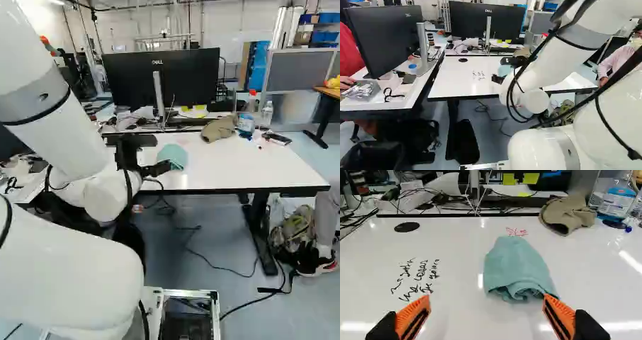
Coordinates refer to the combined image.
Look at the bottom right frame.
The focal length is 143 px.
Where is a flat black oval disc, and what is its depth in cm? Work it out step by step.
Pixel: (407, 226)
Opposite edges: (394, 226), (418, 226)
Apparent size = 418 - 394 = 24 px
True size: about 8.8 cm
Depth = focal length * true size / apparent size = 143 * 8.8 / 24 = 52.4 cm
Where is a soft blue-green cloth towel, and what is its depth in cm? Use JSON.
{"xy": [518, 269], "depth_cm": 27.4}
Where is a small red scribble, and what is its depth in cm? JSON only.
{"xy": [515, 231], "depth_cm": 52.4}
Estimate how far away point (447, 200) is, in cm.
72.9
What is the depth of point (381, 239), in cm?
45.5
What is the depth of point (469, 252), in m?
0.414
